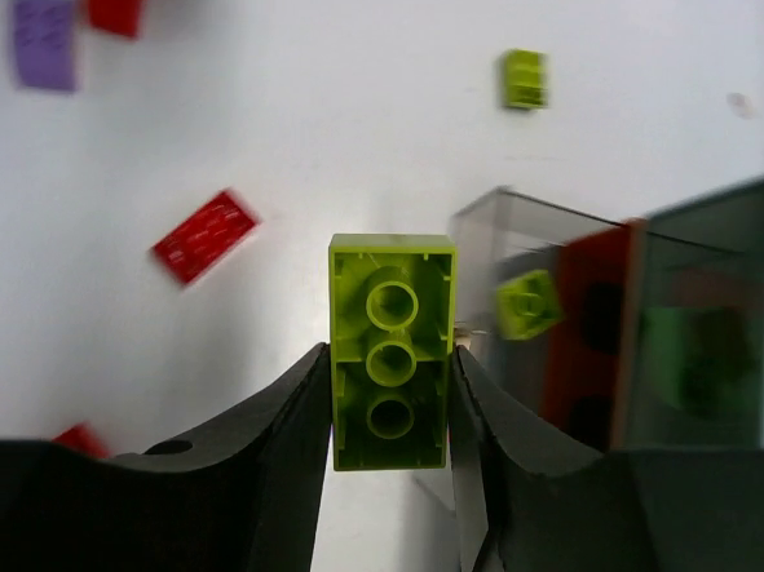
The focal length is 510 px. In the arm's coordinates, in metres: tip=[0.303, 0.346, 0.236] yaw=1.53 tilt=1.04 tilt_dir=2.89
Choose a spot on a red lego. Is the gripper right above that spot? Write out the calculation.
Red lego: at (113, 3)
Going straight down, the gripper lands at: (392, 356)
Gap right in the image ≈ -0.129 m
Gap up in the image ≈ 0.227 m
Image right, in the arm's axes = (cos(yaw), sin(yaw)) = (cos(1.53), sin(1.53)) = (0.041, 0.999)
Image up, in the arm's axes = (-sin(yaw), cos(yaw)) = (-0.999, 0.041)
Move = gap right × image right + gap up × image up = -0.129 × (0.041, 0.999) + 0.227 × (-0.999, 0.041) = (-0.232, -0.120) m
Goal = tip + move = (0.303, 0.346) + (-0.232, -0.120) = (0.071, 0.226) m
Length of the move = √((-0.232)² + (-0.120)²) = 0.261 m
Lined up (within 0.02 m)? 0.261 ≥ 0.02, so no
